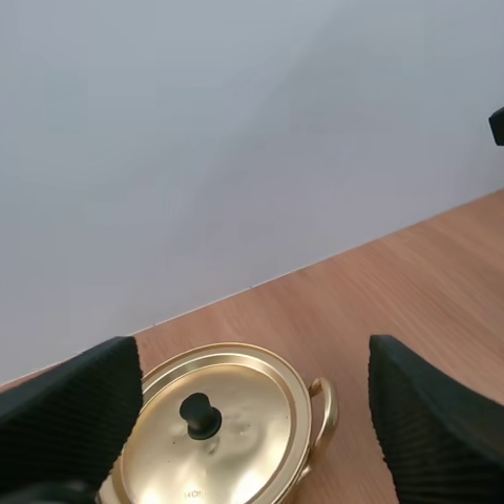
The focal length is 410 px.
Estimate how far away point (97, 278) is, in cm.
47.3
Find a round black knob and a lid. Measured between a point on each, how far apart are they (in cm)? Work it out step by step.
Round black knob: at (204, 419), depth ~ 29.9 cm
Lid: at (221, 435), depth ~ 30.3 cm
Difference across the image ~ 1.8 cm
Depth difference = 30.3 - 29.9 = 0.4 cm
Straight-line distance = sqrt(difference across the image**2 + depth difference**2) = sqrt(1.8**2 + 0.4**2) = 1.8 cm
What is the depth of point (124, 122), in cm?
40.5
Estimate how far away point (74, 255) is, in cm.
44.9
